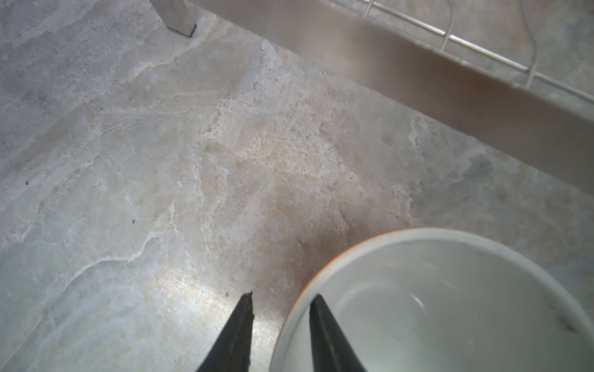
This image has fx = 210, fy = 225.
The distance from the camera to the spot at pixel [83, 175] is 14.4 cm.
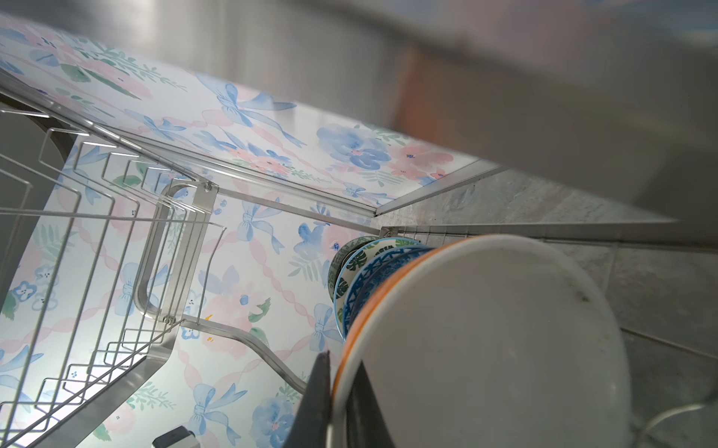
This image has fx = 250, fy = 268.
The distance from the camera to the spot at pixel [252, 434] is 76.8 cm.
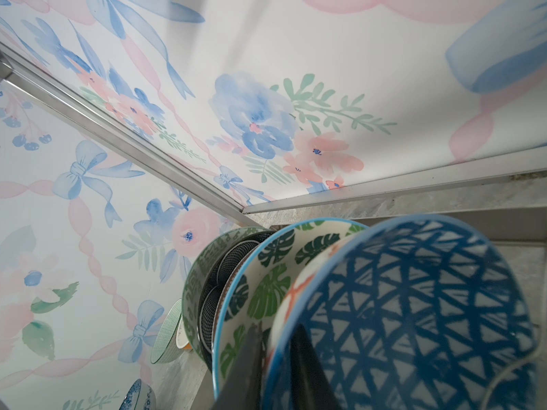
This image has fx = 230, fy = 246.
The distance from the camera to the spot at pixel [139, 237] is 61.9 cm.
